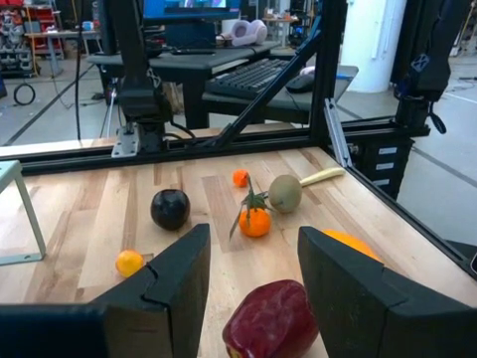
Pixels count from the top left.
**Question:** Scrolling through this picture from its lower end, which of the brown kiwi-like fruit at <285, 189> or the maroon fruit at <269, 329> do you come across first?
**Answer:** the maroon fruit

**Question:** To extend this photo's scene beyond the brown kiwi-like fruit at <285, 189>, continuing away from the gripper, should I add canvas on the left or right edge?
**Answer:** right

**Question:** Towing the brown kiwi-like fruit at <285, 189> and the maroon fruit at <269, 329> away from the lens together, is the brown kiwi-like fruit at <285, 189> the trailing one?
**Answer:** no

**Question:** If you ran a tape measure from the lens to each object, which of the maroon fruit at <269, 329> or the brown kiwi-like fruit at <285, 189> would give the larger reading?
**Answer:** the brown kiwi-like fruit

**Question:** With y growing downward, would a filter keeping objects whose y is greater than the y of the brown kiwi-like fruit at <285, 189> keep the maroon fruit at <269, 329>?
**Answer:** yes

